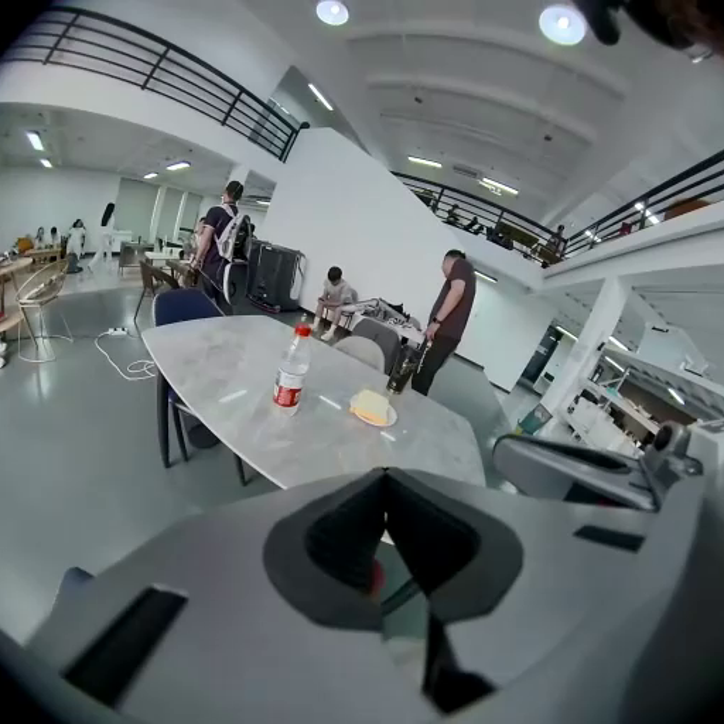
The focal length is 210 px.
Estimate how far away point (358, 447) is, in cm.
48.7
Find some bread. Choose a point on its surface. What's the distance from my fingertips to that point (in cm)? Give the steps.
Where the fingertips would meet: pixel (396, 461), depth ~ 11.0 cm
Bread: pixel (372, 409), depth ~ 64.6 cm
Forward = object depth - fingertip depth = 64.6 - 11.0 = 53.6 cm
Right of the fingertips ~ -3.5 cm
Down from the fingertips ~ 8.9 cm
Straight-line distance = sqrt(forward**2 + right**2 + down**2) = sqrt(53.6**2 + (-3.5)**2 + 8.9**2) = 54.4 cm
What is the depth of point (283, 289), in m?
3.243
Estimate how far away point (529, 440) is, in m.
0.140
